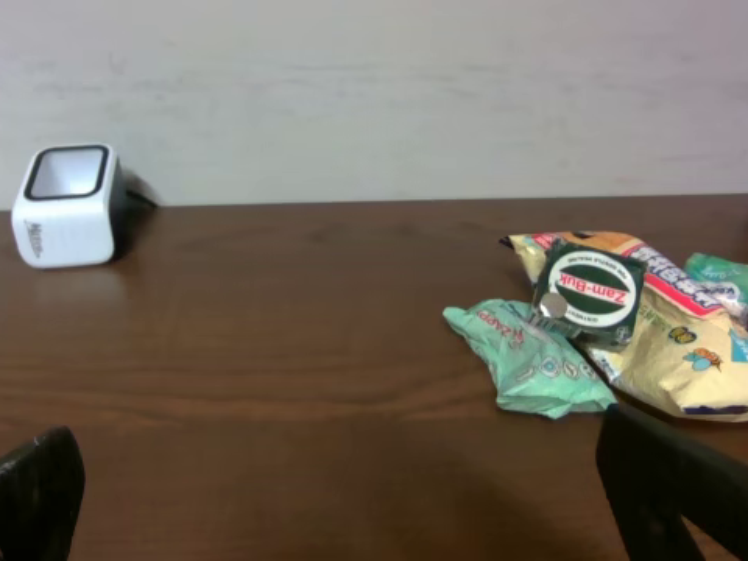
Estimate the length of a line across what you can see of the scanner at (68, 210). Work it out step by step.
Actual size ≈ 12.2 cm
Edges: (64, 147), (73, 265)
Size in pixels = sqrt((73 - 64)^2 + (265 - 147)^2) = 118 px
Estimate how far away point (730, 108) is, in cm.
57.6
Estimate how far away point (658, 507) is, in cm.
7.8
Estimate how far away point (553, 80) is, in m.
0.55
